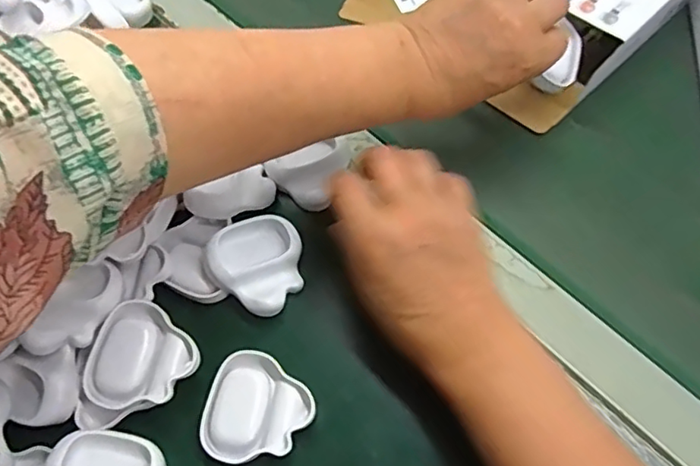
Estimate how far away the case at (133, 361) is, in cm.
34.6
